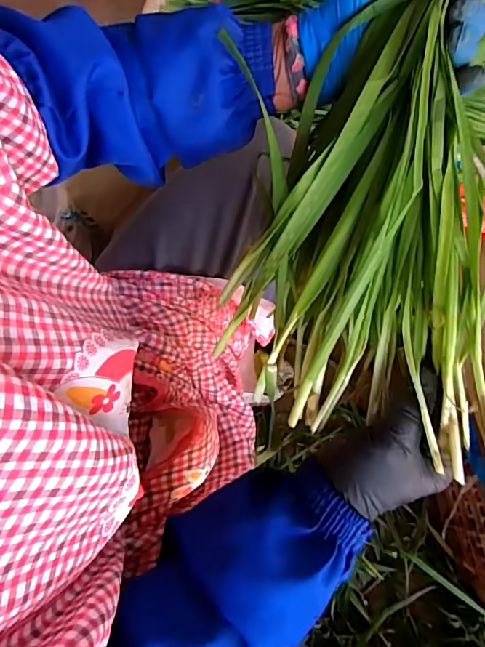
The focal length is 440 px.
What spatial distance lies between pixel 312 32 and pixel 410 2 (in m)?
0.063

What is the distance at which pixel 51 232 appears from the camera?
0.260m

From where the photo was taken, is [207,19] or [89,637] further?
[207,19]

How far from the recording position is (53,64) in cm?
27.2

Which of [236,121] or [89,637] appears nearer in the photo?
[89,637]

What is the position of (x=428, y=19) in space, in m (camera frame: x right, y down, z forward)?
(0.110, -0.181, 0.236)

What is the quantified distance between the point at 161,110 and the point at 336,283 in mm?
170

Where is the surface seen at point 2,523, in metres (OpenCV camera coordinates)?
(-0.098, 0.080, 0.194)

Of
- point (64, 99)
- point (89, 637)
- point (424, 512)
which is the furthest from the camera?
point (424, 512)

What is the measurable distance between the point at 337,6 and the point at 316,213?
135 mm

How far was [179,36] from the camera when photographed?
27.6cm

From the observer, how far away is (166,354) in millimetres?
448

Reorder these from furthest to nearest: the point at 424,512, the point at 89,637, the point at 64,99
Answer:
the point at 424,512 → the point at 64,99 → the point at 89,637

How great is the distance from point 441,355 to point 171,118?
0.240 metres

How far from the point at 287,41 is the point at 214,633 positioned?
1.229ft

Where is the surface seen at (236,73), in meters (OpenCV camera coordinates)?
(-0.004, -0.172, 0.282)

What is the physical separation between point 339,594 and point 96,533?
0.578 meters

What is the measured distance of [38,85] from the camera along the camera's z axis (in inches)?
10.58

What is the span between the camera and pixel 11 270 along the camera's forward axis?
0.265 meters

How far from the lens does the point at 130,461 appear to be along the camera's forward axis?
10.61 inches

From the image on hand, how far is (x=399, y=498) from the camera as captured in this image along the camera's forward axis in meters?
0.294

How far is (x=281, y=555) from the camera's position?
28.3cm
